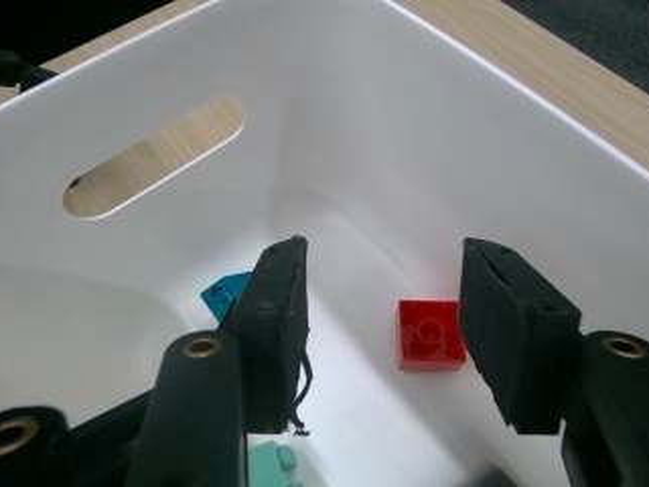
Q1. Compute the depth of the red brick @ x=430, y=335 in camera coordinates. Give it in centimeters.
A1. 21.7 cm

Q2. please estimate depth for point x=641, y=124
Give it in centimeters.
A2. 30.1 cm

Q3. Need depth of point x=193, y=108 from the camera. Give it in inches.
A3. 7.1 in

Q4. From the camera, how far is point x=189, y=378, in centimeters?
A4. 6.1 cm

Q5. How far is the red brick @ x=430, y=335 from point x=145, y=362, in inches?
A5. 6.0 in

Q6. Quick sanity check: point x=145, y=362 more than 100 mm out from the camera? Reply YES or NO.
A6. YES

